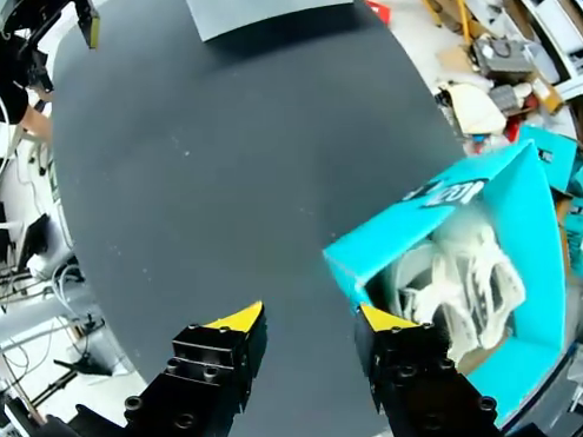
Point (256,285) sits 32 centimetres from the camera.
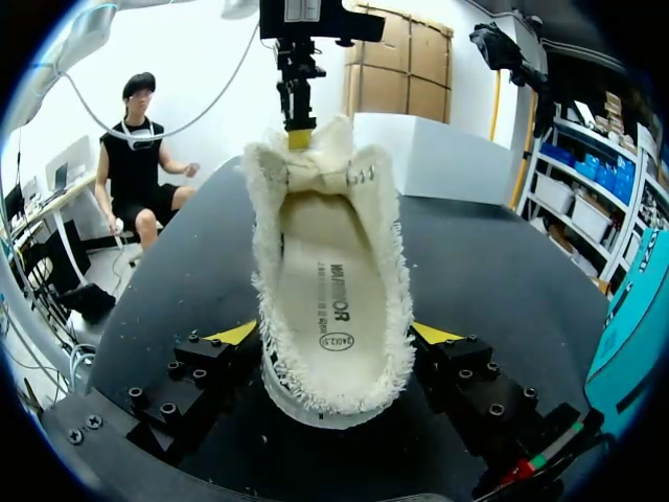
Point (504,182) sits 39 centimetres from the camera.
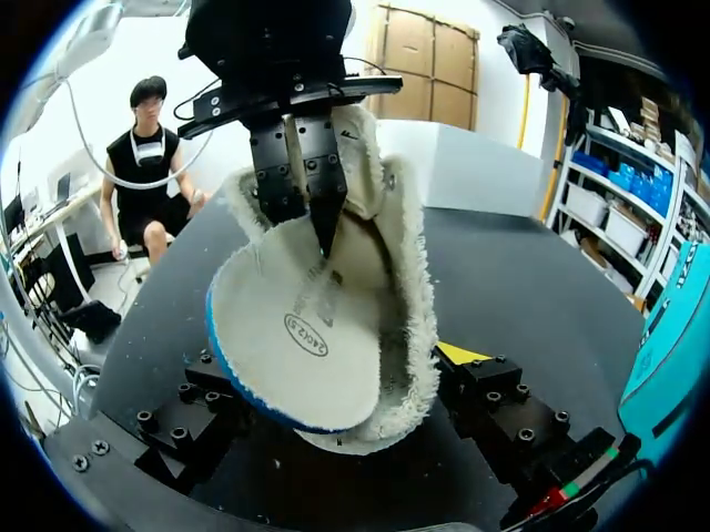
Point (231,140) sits 124 centimetres from the camera.
